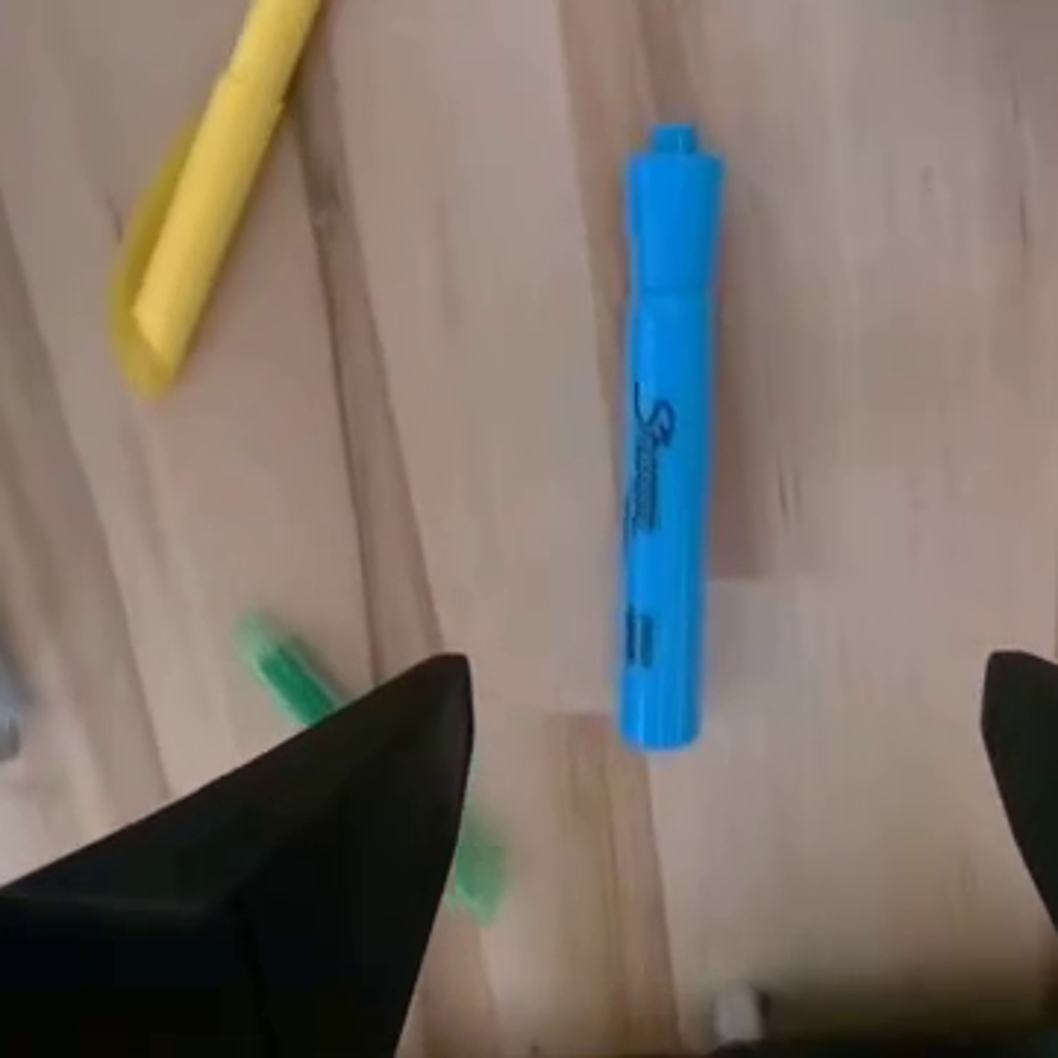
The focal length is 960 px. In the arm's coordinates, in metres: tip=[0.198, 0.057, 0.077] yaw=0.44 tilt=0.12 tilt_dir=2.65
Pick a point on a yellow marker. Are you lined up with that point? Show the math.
Yellow marker: pixel (183, 224)
Spot straight below the gripper: (734, 515)
Gap right in the picture: about -0.105 m
Gap up in the picture: about 0.058 m
Picture right, in the arm's axes = (cos(yaw), sin(yaw)) = (cos(0.44), sin(0.44)) = (0.905, 0.426)
Picture up, in the arm's axes = (-sin(yaw), cos(yaw)) = (-0.426, 0.905)
Move = gap right * picture right + gap up * picture up = -0.105 * (0.905, 0.426) + 0.058 * (-0.426, 0.905) = (-0.120, 0.008) m
New position = tip + move = (0.198, 0.057) + (-0.120, 0.008) = (0.078, 0.065) m
Distance to move = sqrt((-0.120)^2 + 0.008^2) = 0.120 m
Lined up (within 0.02 m)? 0.120 >= 0.02, so no
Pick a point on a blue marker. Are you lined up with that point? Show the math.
Blue marker: pixel (674, 204)
Spot straight below the gripper: (734, 515)
Gap right in the picture: about -0.012 m
Gap up in the picture: about 0.061 m
Picture right, in the arm's axes = (cos(yaw), sin(yaw)) = (cos(0.44), sin(0.44)) = (0.905, 0.426)
Picture up, in the arm's axes = (-sin(yaw), cos(yaw)) = (-0.426, 0.905)
Move = gap right * picture right + gap up * picture up = -0.012 * (0.905, 0.426) + 0.061 * (-0.426, 0.905) = (-0.037, 0.050) m
New position = tip + move = (0.198, 0.057) + (-0.037, 0.050) = (0.161, 0.107) m
Distance to move = sqrt((-0.037)^2 + 0.050^2) = 0.062 m
Lined up (within 0.02 m)? 0.062 >= 0.02, so no
